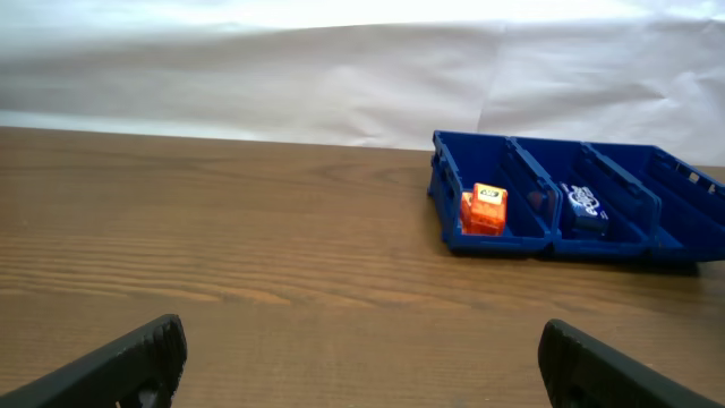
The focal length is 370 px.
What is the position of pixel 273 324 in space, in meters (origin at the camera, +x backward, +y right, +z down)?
(-0.305, -0.067, 0.100)

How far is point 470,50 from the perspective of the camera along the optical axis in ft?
1.747

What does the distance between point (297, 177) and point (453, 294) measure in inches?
10.88

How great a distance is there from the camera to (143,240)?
38.4 cm

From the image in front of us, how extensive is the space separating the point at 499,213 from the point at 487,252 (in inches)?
1.74

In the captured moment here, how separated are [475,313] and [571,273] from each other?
13.3cm

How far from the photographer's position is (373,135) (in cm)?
61.2

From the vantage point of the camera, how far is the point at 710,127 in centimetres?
60.9

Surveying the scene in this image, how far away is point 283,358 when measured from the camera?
0.280m

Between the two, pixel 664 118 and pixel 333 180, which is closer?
pixel 333 180

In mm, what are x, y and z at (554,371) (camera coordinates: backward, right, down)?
(-85, 46, 39)

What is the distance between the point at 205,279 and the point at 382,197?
244 mm

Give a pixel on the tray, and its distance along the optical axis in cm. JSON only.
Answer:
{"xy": [499, 241], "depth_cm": 37.6}

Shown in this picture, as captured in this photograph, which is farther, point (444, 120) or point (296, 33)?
point (444, 120)

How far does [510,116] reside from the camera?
586 millimetres

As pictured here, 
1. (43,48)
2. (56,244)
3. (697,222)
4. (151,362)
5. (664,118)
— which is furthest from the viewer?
(664,118)

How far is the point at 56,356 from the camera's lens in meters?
0.268

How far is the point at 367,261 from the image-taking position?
14.99 inches
